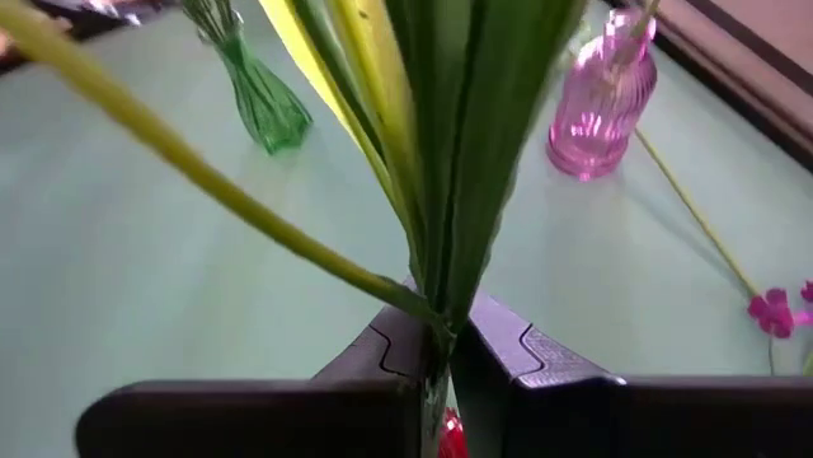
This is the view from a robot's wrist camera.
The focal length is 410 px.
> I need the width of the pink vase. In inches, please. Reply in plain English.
A gripper closing on the pink vase needs an opening of about 2.3 in.
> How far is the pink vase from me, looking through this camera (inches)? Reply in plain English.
The depth of the pink vase is 10.9 in.
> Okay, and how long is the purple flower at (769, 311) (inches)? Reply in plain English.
Taking its longest dimension, the purple flower at (769, 311) measures about 1.1 in.
